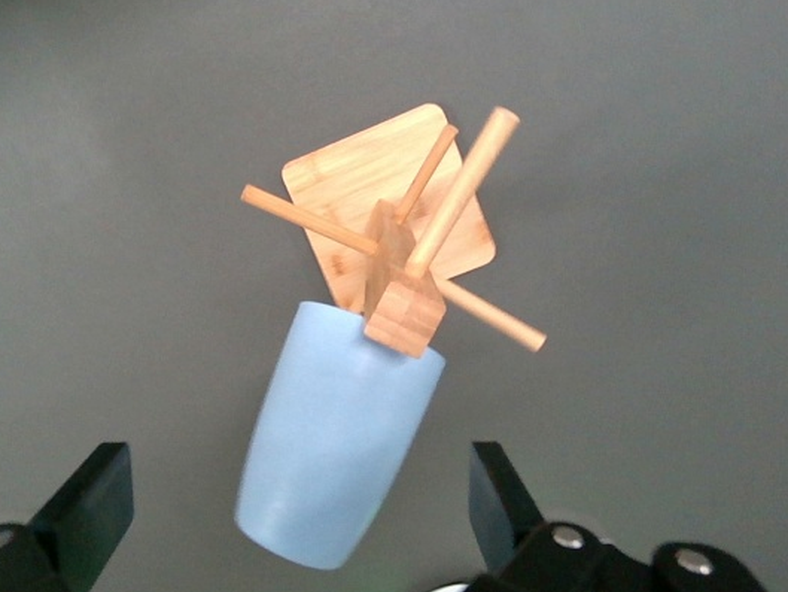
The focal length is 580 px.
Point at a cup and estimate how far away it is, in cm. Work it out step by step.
Location: (347, 398)
Edges: (260, 411), (398, 468)
Span in pixels = √((398 - 260)² + (468 - 411)²) = 149 px
Actual span ≈ 6.6 cm
Distance from the camera = focal length × actual span / span in pixels = 580 × 6.6 / 149 = 25.7 cm
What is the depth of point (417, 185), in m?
0.395
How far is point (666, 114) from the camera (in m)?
0.525
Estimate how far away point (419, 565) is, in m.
0.633
